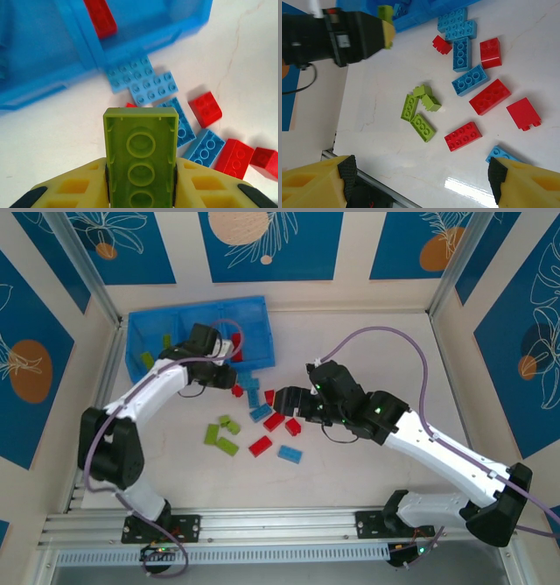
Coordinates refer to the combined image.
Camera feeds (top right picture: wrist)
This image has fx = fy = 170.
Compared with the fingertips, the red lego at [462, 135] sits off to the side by 8cm to the right.
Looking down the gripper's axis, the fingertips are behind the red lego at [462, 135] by 19cm.
